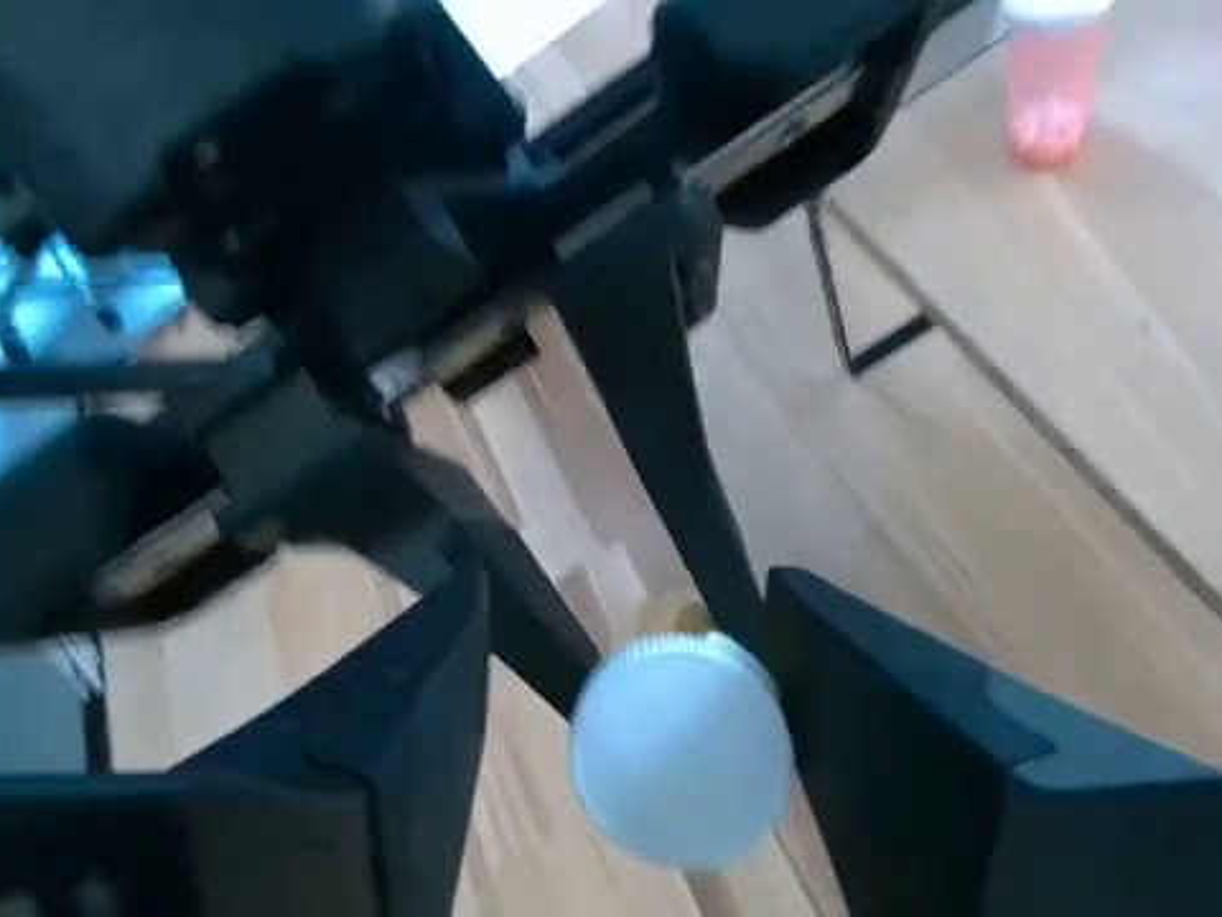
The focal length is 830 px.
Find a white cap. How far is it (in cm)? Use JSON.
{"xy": [683, 747], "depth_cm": 9.5}
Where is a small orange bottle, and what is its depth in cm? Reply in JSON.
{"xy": [1057, 90], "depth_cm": 24.4}
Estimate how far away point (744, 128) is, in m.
0.137
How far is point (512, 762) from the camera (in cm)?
41.4
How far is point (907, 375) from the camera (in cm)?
41.3
